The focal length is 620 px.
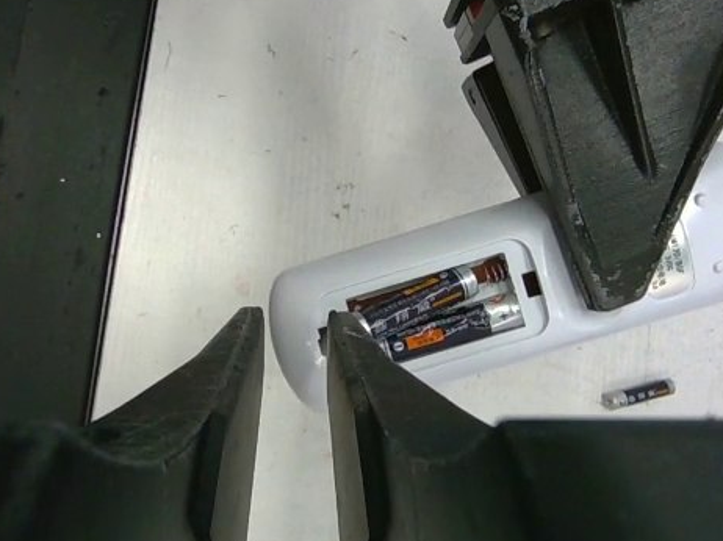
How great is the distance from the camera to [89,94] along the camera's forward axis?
1.038 ft

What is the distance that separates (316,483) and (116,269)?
0.156m

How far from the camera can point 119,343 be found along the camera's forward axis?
1.026 feet

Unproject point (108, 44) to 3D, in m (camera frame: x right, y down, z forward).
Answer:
(-0.138, -0.124, 0.321)

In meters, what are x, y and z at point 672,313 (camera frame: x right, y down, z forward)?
(0.084, 0.012, 0.175)

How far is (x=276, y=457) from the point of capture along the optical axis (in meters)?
0.328

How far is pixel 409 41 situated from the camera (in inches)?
14.33

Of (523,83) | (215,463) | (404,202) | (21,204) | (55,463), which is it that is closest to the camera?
(55,463)

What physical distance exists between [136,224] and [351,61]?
15.3cm

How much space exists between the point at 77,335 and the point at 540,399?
0.260m

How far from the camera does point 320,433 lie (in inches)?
13.18

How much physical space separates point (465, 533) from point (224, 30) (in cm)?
34.4

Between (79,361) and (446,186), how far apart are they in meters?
0.224

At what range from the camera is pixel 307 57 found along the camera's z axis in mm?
348

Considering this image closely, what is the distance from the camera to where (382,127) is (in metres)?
0.356

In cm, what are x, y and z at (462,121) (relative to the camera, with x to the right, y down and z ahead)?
(5.9, -8.9, 36.9)

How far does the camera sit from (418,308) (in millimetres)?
167

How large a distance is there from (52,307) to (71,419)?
2.30 inches

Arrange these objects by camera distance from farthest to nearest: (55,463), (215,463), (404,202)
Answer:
(404,202)
(215,463)
(55,463)

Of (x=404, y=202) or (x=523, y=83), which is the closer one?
(x=523, y=83)

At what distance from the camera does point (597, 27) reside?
151 mm

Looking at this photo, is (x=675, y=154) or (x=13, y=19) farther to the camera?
(x=13, y=19)

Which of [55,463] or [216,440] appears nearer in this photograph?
[55,463]
